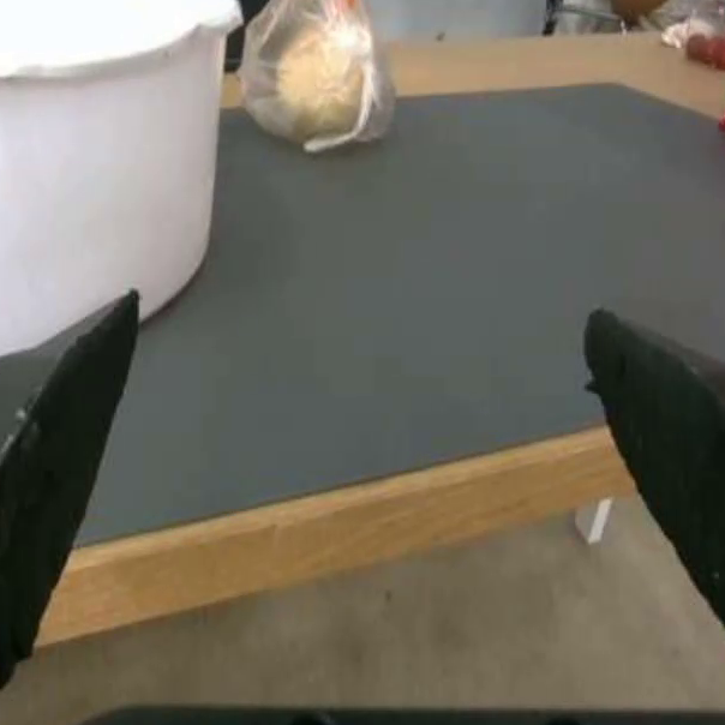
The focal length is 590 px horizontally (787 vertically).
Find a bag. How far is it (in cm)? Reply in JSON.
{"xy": [313, 70], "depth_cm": 41.5}
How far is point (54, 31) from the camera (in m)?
0.357
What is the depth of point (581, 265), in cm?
30.9
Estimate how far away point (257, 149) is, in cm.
45.2
